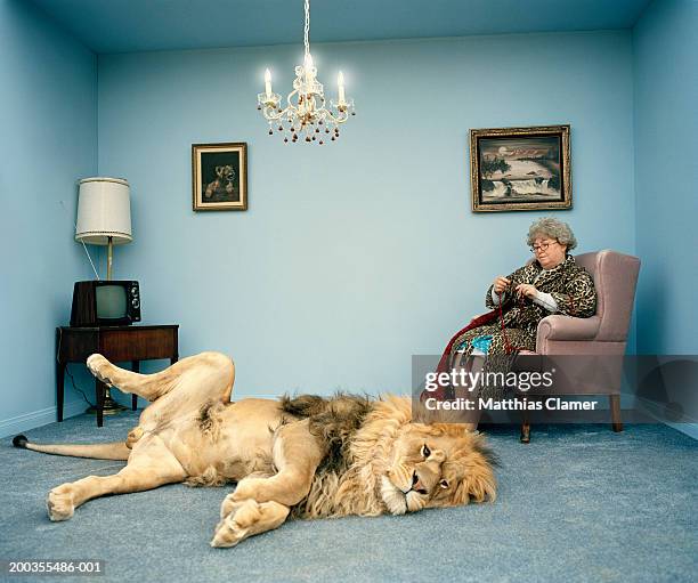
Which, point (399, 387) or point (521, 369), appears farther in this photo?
point (399, 387)

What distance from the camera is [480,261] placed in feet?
14.5

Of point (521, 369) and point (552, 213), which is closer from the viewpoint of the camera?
point (521, 369)

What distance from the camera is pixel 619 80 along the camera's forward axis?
4.37 metres

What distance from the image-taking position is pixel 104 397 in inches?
163

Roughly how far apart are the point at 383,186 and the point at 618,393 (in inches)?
81.6

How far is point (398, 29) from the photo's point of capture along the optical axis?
433cm

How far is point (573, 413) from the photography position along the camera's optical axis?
3.89m

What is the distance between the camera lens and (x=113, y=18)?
412 cm

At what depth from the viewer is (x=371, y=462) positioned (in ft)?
6.14

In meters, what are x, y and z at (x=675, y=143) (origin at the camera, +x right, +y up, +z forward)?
(1.83, 0.83, 3.58)

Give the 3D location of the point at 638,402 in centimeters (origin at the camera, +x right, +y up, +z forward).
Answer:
(188, -72, 414)

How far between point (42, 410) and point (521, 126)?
11.9 feet

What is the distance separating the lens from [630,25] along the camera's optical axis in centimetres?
432

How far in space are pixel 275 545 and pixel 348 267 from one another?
9.75 ft

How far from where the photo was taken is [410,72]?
14.8 ft

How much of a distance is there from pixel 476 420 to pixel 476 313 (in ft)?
3.86

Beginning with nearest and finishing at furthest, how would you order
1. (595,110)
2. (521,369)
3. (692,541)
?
(692,541) → (521,369) → (595,110)

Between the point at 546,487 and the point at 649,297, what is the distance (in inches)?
85.2

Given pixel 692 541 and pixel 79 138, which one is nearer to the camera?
pixel 692 541

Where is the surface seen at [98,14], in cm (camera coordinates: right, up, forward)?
(-159, 176, 405)

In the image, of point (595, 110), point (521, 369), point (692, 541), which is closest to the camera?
point (692, 541)

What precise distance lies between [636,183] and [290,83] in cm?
250
